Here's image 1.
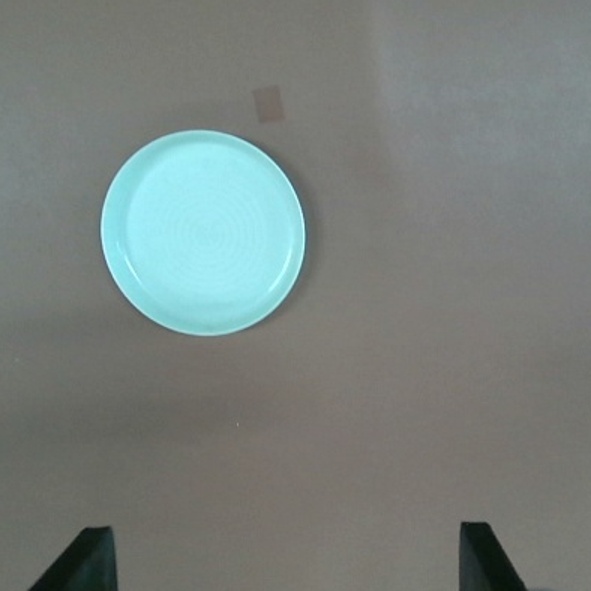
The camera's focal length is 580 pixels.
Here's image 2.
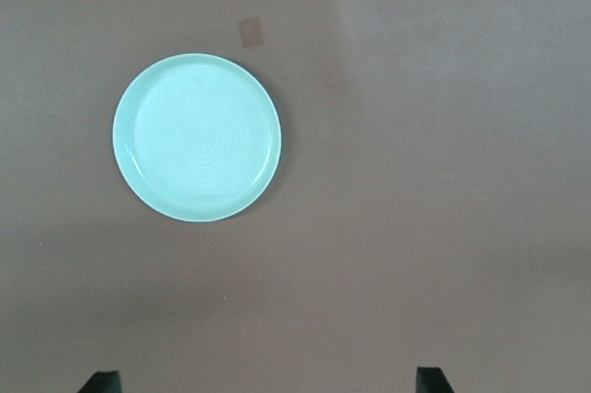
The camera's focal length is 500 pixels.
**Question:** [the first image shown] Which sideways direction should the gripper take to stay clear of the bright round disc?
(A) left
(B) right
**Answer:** (B)

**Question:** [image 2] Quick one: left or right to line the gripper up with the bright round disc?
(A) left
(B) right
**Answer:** (A)

